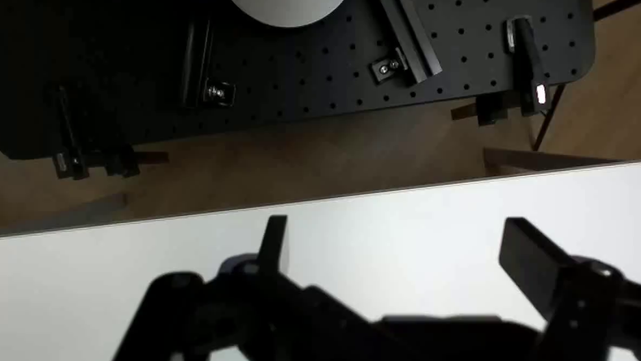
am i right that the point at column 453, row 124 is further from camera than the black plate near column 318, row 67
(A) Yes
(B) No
(A)
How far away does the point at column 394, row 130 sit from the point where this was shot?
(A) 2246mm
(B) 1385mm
(B)
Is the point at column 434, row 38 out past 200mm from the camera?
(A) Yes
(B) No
(A)
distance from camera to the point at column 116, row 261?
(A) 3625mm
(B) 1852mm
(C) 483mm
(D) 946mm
(C)
